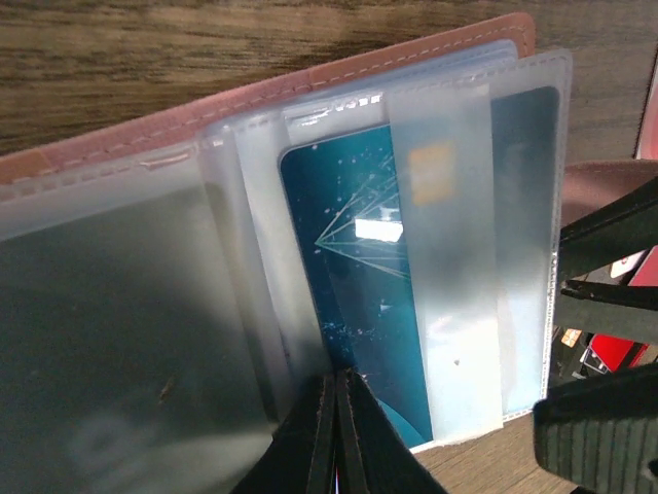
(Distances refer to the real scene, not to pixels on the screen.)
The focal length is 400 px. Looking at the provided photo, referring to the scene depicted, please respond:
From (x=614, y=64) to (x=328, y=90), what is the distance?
0.098 m

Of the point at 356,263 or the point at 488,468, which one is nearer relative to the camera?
the point at 356,263

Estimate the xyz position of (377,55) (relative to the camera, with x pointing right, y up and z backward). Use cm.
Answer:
(0.9, 3.7, -7.7)

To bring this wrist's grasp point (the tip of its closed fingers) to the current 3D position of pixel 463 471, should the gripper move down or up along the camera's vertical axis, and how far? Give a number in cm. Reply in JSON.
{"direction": "down", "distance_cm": 4.7}

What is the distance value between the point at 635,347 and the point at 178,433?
7.86 inches

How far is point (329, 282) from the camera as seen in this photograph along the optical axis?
0.265 feet

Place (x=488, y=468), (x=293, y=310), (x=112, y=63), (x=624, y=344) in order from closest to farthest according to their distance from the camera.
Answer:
(x=112, y=63), (x=293, y=310), (x=488, y=468), (x=624, y=344)

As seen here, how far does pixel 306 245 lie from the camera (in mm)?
76

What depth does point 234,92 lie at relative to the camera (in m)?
0.067

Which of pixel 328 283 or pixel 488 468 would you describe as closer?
pixel 328 283

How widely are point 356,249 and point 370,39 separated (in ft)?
0.133

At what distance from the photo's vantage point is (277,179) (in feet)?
0.227

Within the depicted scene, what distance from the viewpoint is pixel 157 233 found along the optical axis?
0.064m

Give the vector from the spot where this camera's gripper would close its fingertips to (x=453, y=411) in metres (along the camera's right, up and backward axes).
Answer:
(0.031, -0.008, -0.011)

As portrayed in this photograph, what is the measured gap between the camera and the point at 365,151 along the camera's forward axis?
0.071 metres

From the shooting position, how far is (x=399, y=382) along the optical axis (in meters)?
0.097

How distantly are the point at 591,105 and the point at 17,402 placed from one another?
0.499ft

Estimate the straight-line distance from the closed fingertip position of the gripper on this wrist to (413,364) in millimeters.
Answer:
20

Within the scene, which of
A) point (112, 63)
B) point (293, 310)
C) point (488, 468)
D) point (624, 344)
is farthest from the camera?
point (624, 344)

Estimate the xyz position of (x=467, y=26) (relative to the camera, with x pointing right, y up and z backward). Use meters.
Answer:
(0.029, 0.049, -0.086)

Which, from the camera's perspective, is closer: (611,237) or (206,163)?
(206,163)

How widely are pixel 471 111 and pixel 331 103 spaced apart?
26 mm

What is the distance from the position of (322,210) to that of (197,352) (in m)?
0.035

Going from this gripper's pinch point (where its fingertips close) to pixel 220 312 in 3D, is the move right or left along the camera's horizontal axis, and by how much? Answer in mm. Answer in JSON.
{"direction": "left", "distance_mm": 21}

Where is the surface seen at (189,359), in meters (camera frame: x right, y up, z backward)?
(-0.026, -0.020, -0.074)

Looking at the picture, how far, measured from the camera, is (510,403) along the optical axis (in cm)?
11.0

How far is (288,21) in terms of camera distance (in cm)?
6.8
